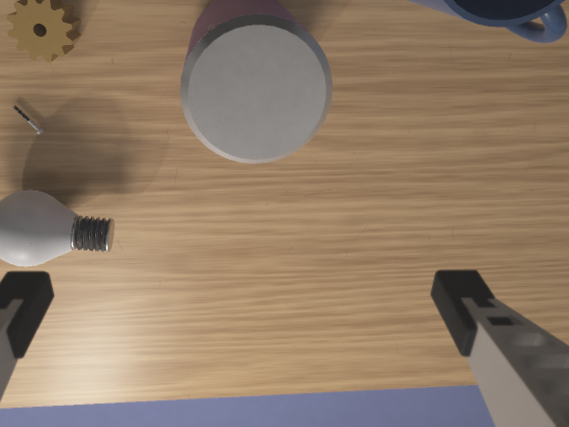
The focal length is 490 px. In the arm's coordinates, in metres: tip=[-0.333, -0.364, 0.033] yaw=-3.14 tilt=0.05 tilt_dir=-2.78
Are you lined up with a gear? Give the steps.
Gear: pixel (37, 34)
Spot straight below the gripper: (230, 121)
Offset right in the image ~ -0.116 m
Offset up in the image ~ 0.026 m
Image right, in the arm's axes = (cos(yaw), sin(yaw)) = (cos(-3.14), sin(-3.14)) = (-1.000, -0.002)
Image up, in the arm's axes = (-sin(yaw), cos(yaw)) = (0.002, -1.000)
Move = offset right * image right + offset up * image up = -0.116 * (-1.000, -0.002) + 0.026 * (0.002, -1.000) = (0.116, -0.026) m
New position = tip + move = (-0.333, -0.364) + (0.116, -0.026) = (-0.217, -0.390) m
Length of the move = sqrt(0.116**2 + (-0.026)**2) = 0.119 m
Lined up (within 0.02 m)? 0.119 >= 0.02, so no
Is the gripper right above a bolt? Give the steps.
Bolt: pixel (30, 121)
Spot straight below the gripper: (230, 121)
Offset right in the image ~ -0.137 m
Offset up in the image ~ -0.036 m
Image right, in the arm's axes = (cos(yaw), sin(yaw)) = (cos(-3.14), sin(-3.14)) = (-1.000, -0.002)
Image up, in the arm's axes = (-sin(yaw), cos(yaw)) = (0.002, -1.000)
Move = offset right * image right + offset up * image up = -0.137 * (-1.000, -0.002) + (-0.036) * (0.002, -1.000) = (0.137, 0.036) m
New position = tip + move = (-0.333, -0.364) + (0.137, 0.036) = (-0.196, -0.328) m
Length of the move = sqrt(0.137**2 + 0.036**2) = 0.142 m
Lined up (within 0.02 m)? 0.142 >= 0.02, so no
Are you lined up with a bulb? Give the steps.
Bulb: pixel (42, 229)
Spot straight below the gripper: (230, 121)
Offset right in the image ~ -0.127 m
Offset up in the image ~ -0.098 m
Image right, in the arm's axes = (cos(yaw), sin(yaw)) = (cos(-3.14), sin(-3.14)) = (-1.000, -0.002)
Image up, in the arm's axes = (-sin(yaw), cos(yaw)) = (0.002, -1.000)
Move = offset right * image right + offset up * image up = -0.127 * (-1.000, -0.002) + (-0.098) * (0.002, -1.000) = (0.127, 0.098) m
New position = tip + move = (-0.333, -0.364) + (0.127, 0.098) = (-0.206, -0.266) m
Length of the move = sqrt(0.127**2 + 0.098**2) = 0.160 m
Lined up (within 0.02 m)? 0.160 >= 0.02, so no
